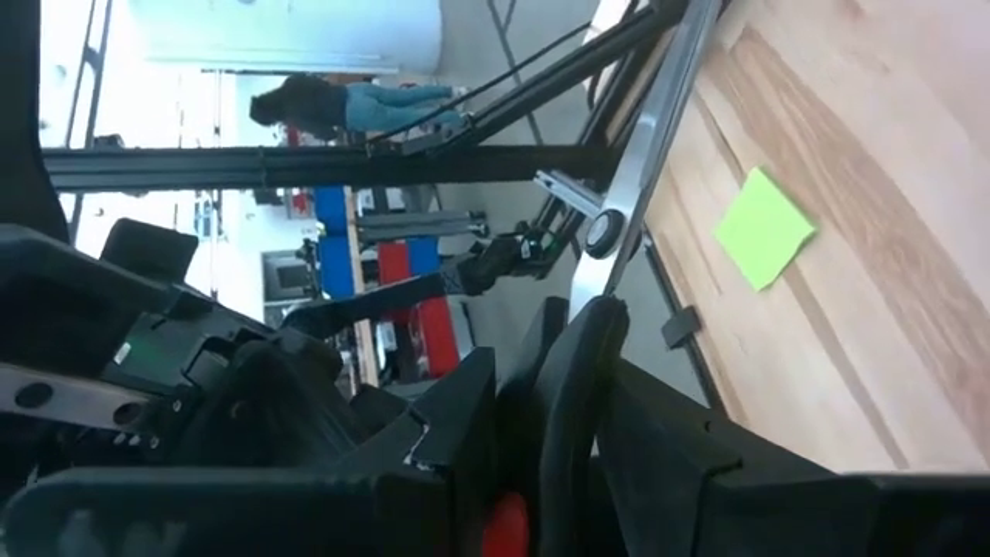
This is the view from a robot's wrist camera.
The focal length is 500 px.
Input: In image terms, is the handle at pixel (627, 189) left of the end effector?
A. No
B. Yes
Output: A
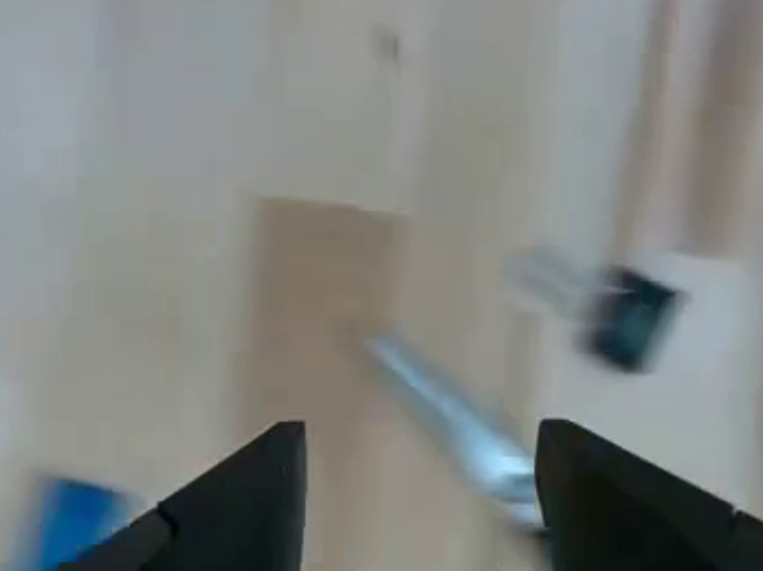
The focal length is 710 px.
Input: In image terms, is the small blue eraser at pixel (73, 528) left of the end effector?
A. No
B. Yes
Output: B
